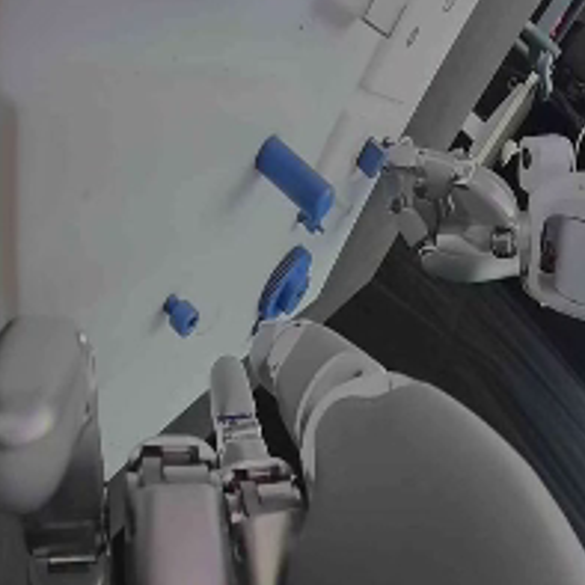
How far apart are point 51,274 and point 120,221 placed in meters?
0.028

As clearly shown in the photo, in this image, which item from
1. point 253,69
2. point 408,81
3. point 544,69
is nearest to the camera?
point 253,69

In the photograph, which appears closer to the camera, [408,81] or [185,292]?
[185,292]

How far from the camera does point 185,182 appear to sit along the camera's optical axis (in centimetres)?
16.0

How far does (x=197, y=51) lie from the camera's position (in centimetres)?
13.5

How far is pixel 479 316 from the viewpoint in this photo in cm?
202.2

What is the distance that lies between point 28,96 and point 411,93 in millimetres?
317

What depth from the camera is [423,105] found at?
435mm

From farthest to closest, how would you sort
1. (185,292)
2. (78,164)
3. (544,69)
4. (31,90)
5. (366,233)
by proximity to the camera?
(544,69)
(366,233)
(185,292)
(78,164)
(31,90)

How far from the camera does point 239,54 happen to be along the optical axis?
15.4 cm

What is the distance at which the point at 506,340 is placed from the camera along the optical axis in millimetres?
2036

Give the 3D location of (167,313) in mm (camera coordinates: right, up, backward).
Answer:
(-62, -6, -197)

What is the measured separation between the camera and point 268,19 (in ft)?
0.520

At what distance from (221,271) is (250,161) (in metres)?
0.058

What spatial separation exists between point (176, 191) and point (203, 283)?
6.5 centimetres

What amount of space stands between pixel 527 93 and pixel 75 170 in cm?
177.9

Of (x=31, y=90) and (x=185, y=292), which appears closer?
(x=31, y=90)

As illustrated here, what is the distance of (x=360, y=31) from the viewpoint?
22.4 cm

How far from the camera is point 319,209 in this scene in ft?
0.608

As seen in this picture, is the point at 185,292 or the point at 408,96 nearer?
the point at 185,292

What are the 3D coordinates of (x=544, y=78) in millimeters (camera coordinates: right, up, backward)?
(893, 698, -1281)

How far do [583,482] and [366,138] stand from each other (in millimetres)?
2101

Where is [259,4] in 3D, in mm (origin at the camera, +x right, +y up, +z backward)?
(-14, 92, -150)
